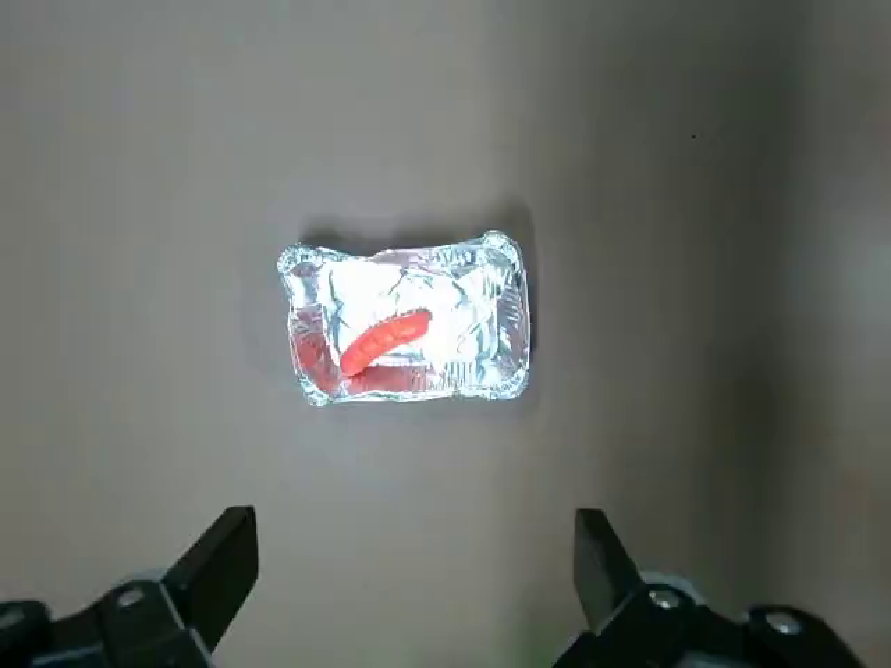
am I lined up on the shiny aluminum foil pan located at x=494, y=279 to within 5 cm
A) No B) Yes
A) No
Say the move that gets the fingers lined up with the red-orange sausage.
A) 5.9 cm to the right; 0.1 cm up B) 5.9 cm to the left; 0.1 cm up
B) 5.9 cm to the left; 0.1 cm up
What forward advance puts the fingertips level with the red-orange sausage?
A) 14.7 cm B) 23.6 cm C) 37.8 cm D) 9.2 cm
C) 37.8 cm
